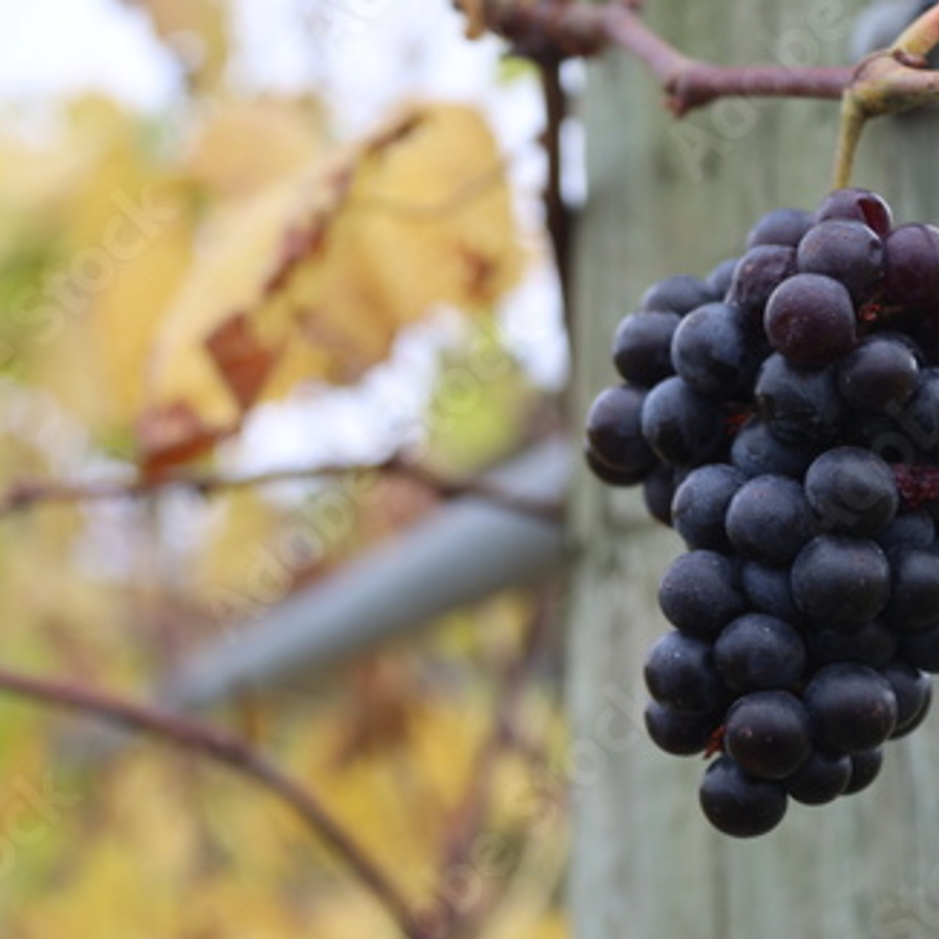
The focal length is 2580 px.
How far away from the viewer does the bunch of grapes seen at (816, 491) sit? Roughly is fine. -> 39 cm
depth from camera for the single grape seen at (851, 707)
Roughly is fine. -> 38 cm
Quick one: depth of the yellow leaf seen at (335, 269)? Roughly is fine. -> 71 cm
